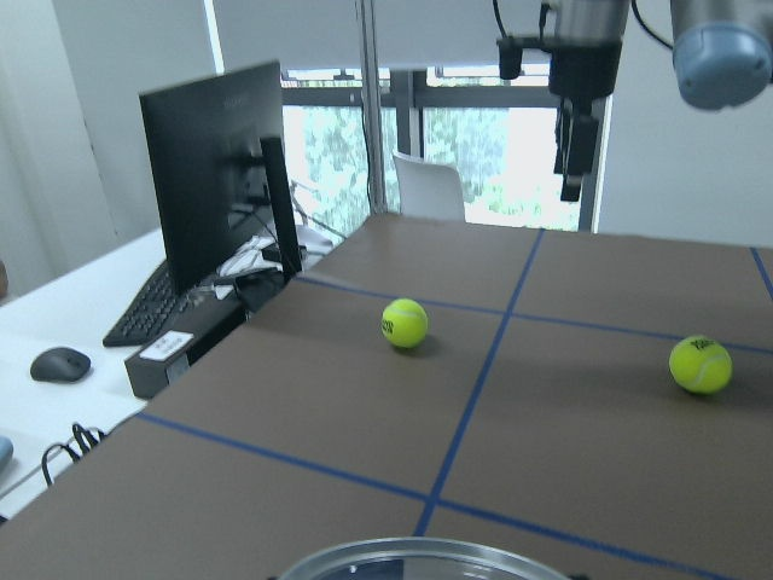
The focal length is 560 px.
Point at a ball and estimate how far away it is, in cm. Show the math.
Position in the image: (698, 361)
Edge pixels: (700, 335), (700, 394)
Size in the image = 394 - 335 = 59 px
Actual size ≈ 8.4 cm
Depth = focal length × actual size / size in the image = 560 × 8.4 / 59 = 79.7 cm
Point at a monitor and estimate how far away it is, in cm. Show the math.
Position in the image: (213, 129)
Edge pixels: (208, 77), (236, 249)
Size in the image = √((236 - 208)² + (249 - 77)²) = 174 px
Actual size ≈ 30.1 cm
Depth = focal length × actual size / size in the image = 560 × 30.1 / 174 = 96.9 cm
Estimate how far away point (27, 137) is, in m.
2.063
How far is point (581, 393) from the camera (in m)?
0.802
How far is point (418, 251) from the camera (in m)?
1.404
